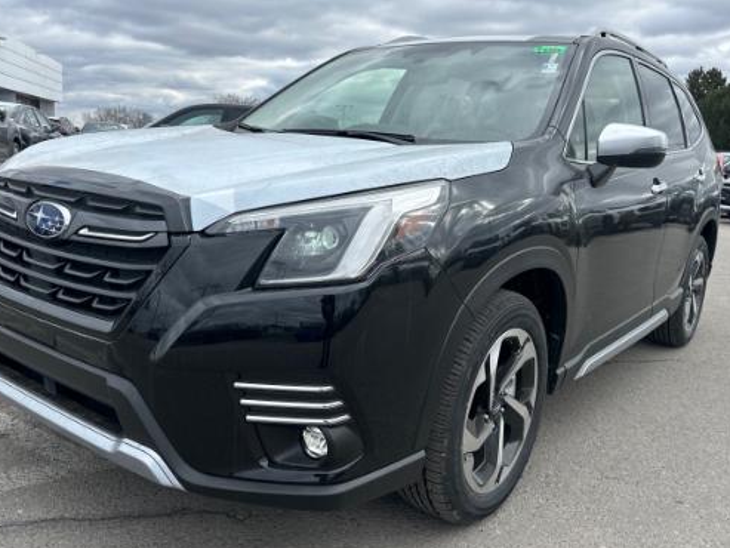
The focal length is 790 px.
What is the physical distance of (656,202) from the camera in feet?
13.1

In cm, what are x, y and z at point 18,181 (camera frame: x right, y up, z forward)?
(-122, 33, 275)

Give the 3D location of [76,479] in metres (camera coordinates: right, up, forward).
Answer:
(-1.14, -0.81, 3.11)

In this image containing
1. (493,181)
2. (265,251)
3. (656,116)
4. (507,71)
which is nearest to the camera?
(265,251)

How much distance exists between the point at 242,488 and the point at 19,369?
3.44 feet

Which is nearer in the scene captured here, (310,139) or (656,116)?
(310,139)

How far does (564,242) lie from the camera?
120 inches

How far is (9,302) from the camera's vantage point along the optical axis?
2.63 metres

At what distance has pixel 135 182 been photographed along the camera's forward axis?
7.73 feet

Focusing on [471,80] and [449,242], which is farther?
[471,80]

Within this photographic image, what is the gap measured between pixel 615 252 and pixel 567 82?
791 mm

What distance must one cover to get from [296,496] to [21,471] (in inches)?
59.9

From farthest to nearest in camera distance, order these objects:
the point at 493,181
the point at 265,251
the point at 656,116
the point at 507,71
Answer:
the point at 656,116
the point at 507,71
the point at 493,181
the point at 265,251

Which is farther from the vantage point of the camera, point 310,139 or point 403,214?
point 310,139

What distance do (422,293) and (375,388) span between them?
311mm

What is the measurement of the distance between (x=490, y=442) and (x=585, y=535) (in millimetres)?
478

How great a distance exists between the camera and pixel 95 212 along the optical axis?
2391 mm

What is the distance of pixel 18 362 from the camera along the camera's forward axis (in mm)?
2666

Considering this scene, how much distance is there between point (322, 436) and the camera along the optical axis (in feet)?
7.34

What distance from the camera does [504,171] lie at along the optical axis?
279cm

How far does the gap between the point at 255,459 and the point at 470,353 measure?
759mm

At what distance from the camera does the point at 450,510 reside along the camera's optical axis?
2.69 m

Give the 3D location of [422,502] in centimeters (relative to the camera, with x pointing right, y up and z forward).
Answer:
(20, -78, 268)
